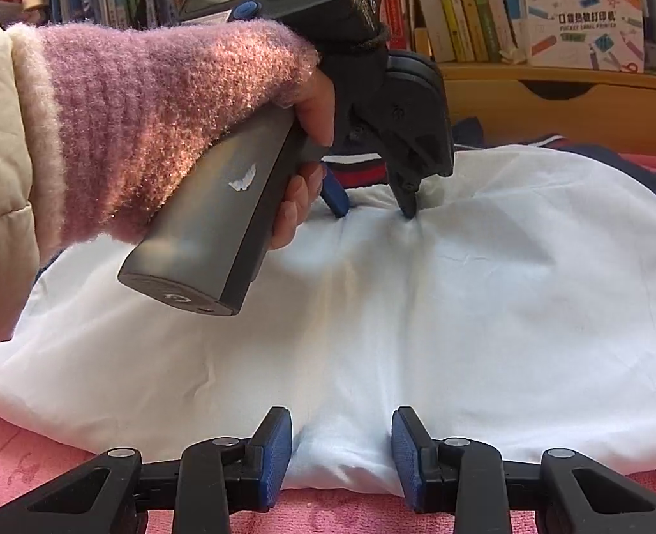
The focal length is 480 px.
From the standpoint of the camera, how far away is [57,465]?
0.538 feet

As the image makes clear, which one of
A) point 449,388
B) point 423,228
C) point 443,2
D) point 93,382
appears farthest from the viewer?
point 443,2

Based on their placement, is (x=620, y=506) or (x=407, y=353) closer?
(x=620, y=506)

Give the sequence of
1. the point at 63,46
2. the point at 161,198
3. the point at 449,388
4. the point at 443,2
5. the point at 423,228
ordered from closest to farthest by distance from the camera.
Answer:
the point at 63,46
the point at 161,198
the point at 449,388
the point at 423,228
the point at 443,2

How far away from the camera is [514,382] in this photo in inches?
5.79

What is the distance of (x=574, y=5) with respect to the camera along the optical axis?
0.339 meters

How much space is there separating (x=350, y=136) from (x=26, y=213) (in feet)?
0.499

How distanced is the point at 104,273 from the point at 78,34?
156mm

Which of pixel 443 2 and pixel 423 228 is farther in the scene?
pixel 443 2

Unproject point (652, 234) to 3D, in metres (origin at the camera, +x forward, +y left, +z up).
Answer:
(0.188, -0.152, 0.019)

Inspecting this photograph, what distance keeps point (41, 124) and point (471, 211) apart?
0.656ft

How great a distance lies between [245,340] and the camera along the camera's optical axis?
0.625ft

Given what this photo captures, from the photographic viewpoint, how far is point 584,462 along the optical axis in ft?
0.257

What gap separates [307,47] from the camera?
0.150 metres

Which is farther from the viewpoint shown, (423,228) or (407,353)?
(423,228)

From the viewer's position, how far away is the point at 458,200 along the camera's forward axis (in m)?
0.249

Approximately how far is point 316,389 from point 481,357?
0.060 m

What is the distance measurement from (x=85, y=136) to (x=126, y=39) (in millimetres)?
31

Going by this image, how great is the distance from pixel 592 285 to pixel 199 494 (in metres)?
0.174

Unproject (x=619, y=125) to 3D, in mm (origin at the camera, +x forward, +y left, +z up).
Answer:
(372, -268, 138)

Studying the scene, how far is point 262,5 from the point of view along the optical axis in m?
0.154

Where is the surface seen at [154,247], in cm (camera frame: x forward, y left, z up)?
(11.9, 4.5, 0.6)

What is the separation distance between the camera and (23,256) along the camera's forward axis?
95mm
